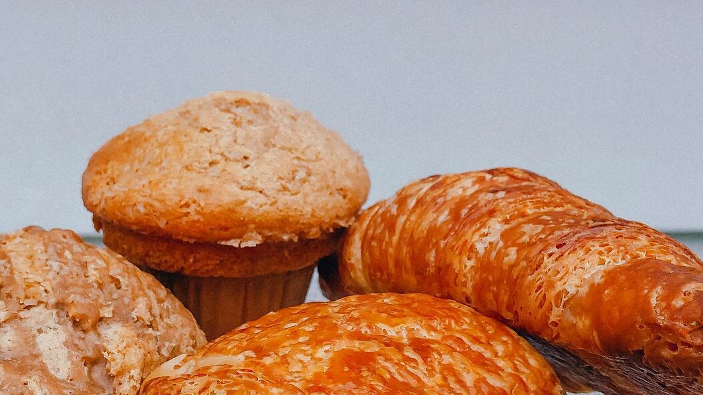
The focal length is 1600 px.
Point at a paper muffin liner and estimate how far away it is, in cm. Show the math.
Location: (236, 296)
Endpoints: (172, 293), (307, 291)
Size in the image = √((307 − 172)² + (293 − 291)²) = 135 px
True size ≈ 5.3 cm
Distance = focal length × true size ÷ size in the image = 1600 × 5.3 ÷ 135 = 62.8 cm
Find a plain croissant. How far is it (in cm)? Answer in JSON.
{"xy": [556, 281], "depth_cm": 50.8}
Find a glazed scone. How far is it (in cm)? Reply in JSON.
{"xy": [26, 355], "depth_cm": 50.3}
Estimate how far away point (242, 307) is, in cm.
62.9
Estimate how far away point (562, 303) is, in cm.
50.4
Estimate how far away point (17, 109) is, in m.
0.747
